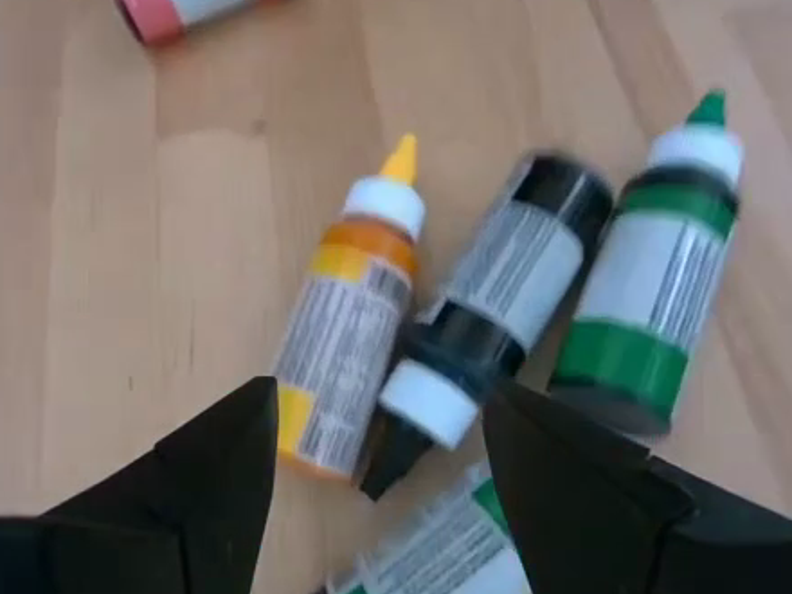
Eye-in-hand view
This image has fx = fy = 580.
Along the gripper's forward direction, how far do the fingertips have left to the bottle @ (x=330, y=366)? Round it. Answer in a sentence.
Along the gripper's pointing direction, the bottle @ (x=330, y=366) lies ahead of the fingertips by 6 cm.
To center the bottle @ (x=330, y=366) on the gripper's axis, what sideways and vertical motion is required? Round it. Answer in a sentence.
The in-plane displacement from the gripper axis to the bottle @ (x=330, y=366) amounts to 1 cm left and 2 cm down.
